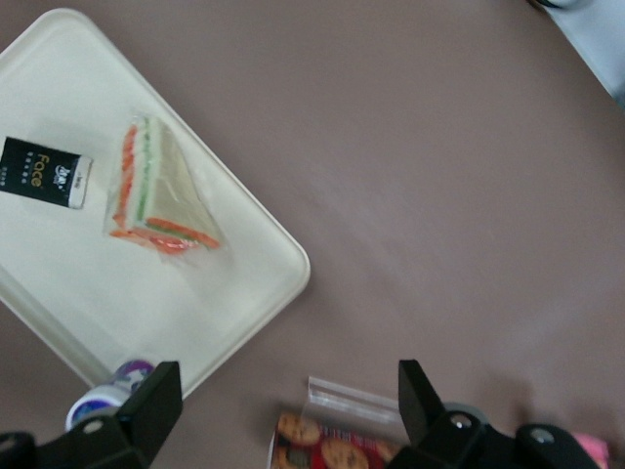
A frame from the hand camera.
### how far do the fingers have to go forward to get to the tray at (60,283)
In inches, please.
Around 9.5 in forward.

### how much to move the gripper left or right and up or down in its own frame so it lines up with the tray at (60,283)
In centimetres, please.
Go 26.6 cm to the left and 3.0 cm down.

